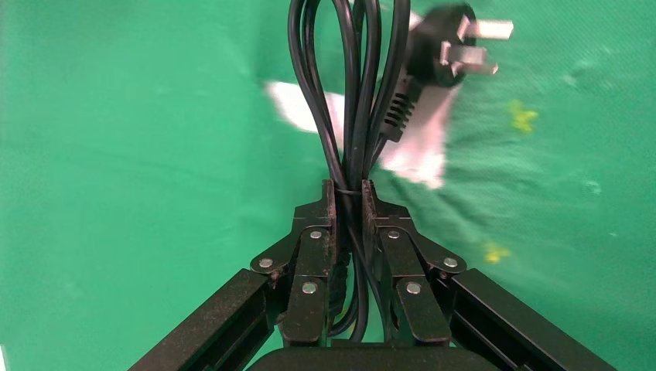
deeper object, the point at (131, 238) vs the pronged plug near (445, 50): The point at (131, 238)
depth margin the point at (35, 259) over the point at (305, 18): 15.2 cm
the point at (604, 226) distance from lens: 16.7 cm
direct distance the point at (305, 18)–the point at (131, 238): 21.8 cm
